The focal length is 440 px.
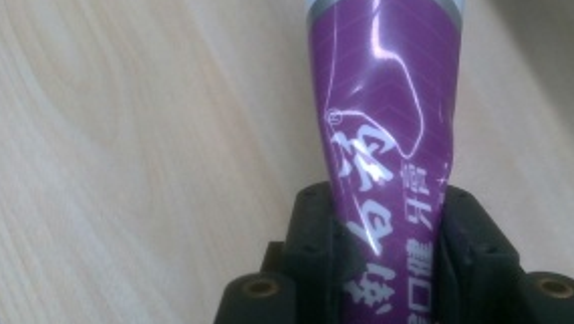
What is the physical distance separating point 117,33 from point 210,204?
0.252 feet

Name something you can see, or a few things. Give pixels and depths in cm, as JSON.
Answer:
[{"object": "tube", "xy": [383, 147], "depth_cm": 8.3}]

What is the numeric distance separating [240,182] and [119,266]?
54mm

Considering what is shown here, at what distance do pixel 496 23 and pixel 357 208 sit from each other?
5.08 inches

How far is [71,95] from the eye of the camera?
0.181 m

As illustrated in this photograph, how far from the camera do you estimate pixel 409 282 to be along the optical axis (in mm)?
79

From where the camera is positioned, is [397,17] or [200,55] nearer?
[397,17]

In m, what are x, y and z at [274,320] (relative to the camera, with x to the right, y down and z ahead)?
(-0.002, 0.022, 0.061)

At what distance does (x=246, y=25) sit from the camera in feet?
0.586

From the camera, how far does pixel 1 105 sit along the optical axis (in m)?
0.182

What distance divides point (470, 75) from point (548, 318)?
0.129 metres

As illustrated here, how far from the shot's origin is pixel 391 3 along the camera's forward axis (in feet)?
0.275

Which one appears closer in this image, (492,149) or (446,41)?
(446,41)

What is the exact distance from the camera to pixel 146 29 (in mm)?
182

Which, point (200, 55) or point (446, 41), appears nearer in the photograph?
point (446, 41)

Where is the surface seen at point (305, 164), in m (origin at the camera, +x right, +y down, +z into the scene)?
(0.007, 0.001, 0.168)

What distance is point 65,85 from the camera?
0.181 m

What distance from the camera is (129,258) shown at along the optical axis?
169mm
